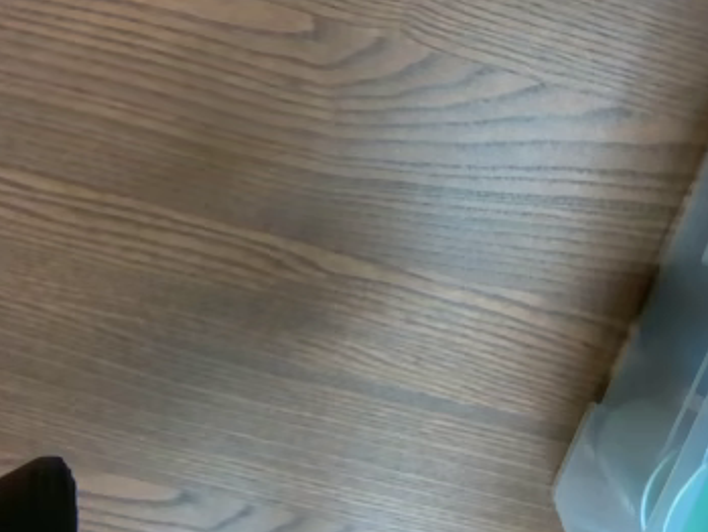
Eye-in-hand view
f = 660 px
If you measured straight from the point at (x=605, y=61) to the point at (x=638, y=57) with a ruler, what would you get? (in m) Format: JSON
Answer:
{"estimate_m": 0.019}
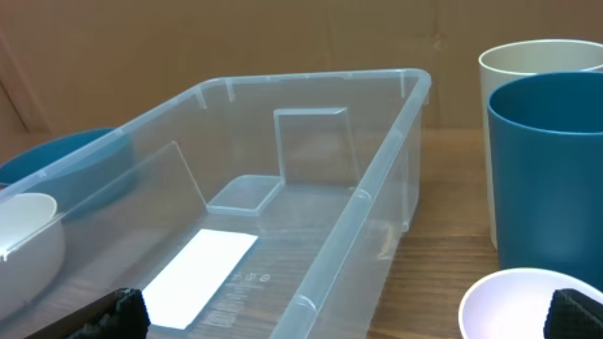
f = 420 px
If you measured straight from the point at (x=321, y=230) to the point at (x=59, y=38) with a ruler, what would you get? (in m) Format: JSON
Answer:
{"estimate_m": 0.661}
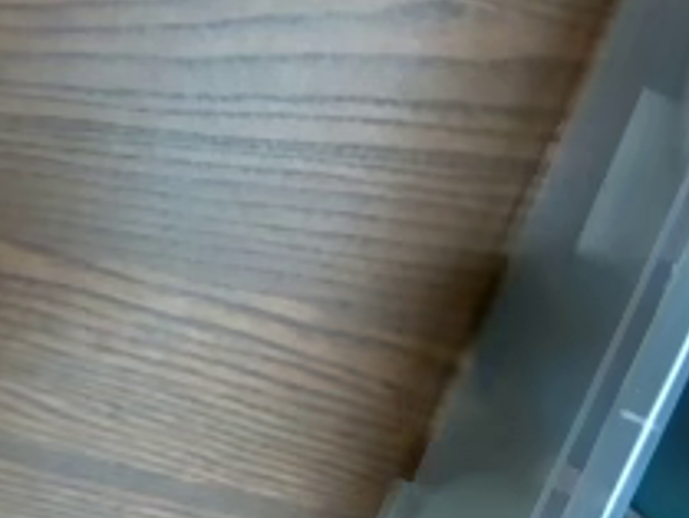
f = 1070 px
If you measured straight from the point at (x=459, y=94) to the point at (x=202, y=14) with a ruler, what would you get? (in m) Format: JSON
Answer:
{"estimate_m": 0.097}
